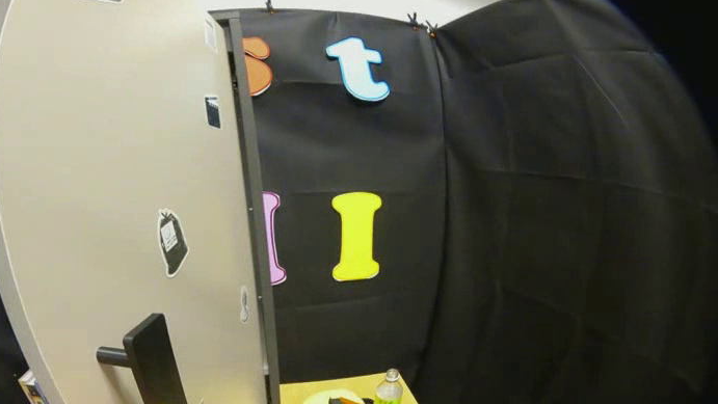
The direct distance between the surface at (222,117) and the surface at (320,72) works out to 79 centimetres.
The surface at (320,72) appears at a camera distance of 105 centimetres.
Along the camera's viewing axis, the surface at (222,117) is 35 centimetres out.
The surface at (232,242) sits 34 centimetres from the camera.
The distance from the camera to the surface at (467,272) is 110 centimetres.
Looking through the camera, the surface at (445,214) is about 118 centimetres away.
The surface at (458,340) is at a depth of 109 centimetres.
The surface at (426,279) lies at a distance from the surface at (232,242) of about 96 centimetres.
